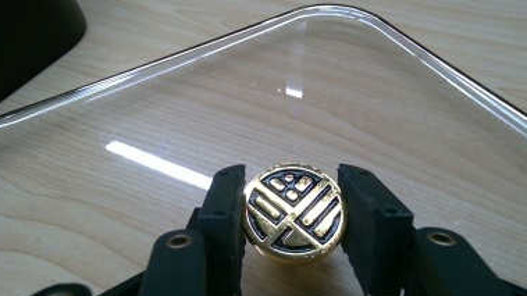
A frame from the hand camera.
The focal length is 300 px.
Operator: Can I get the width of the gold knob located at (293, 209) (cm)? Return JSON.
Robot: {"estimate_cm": 2.8}
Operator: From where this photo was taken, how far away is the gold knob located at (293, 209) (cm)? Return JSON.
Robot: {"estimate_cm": 8.5}
